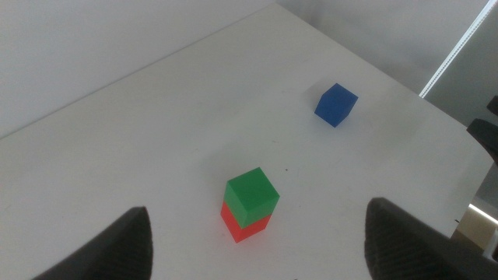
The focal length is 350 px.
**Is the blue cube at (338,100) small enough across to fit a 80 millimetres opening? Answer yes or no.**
Yes

